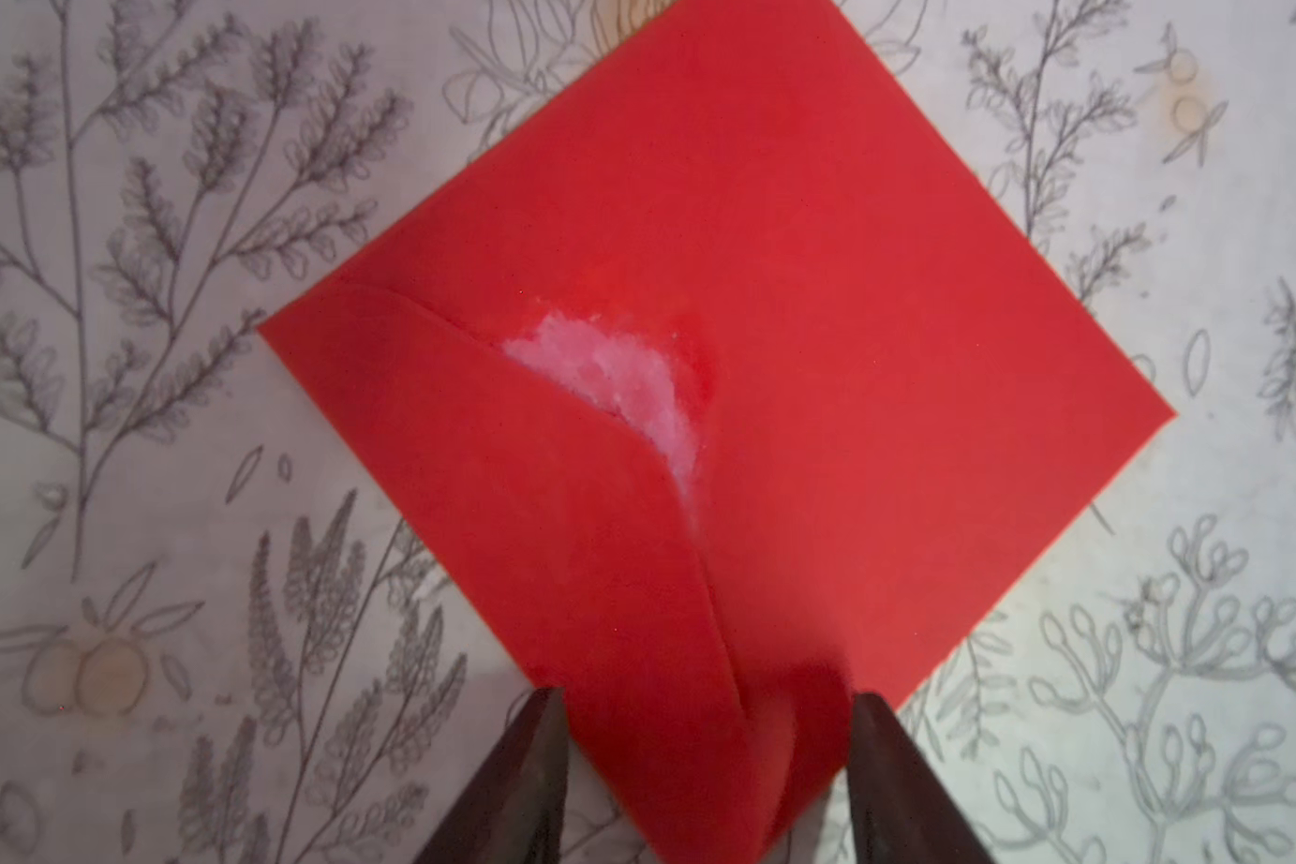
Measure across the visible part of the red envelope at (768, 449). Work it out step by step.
Physical span ≈ 10.2 cm
Endpoints: (517, 130), (938, 664)
Span in pixels = √((938 - 517)² + (664 - 130)²) = 680 px
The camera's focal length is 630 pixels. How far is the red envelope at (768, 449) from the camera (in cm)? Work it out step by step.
Depth = focal length × physical span / span in pixels = 630 × 10.2 / 680 = 9.4 cm
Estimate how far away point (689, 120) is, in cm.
10.1
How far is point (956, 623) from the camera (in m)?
0.097
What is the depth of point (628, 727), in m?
0.091
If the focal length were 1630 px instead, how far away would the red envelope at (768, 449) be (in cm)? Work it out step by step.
Depth = focal length × physical span / span in pixels = 1630 × 10.2 / 680 = 24.4 cm
